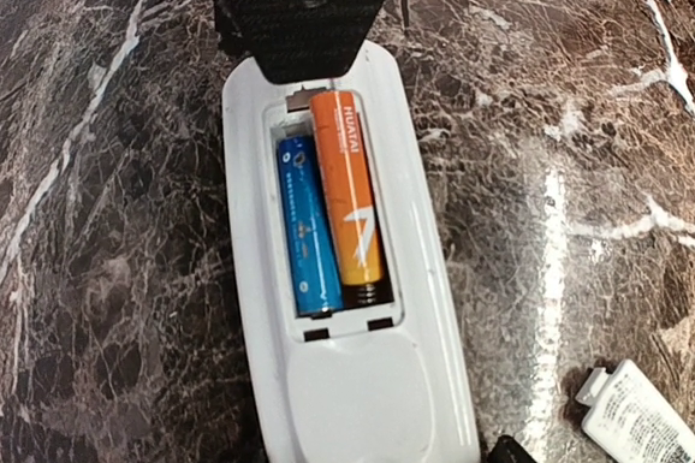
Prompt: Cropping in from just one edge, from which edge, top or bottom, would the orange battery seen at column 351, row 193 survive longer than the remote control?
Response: bottom

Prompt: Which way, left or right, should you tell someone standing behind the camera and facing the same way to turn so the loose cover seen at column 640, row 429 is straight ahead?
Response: right

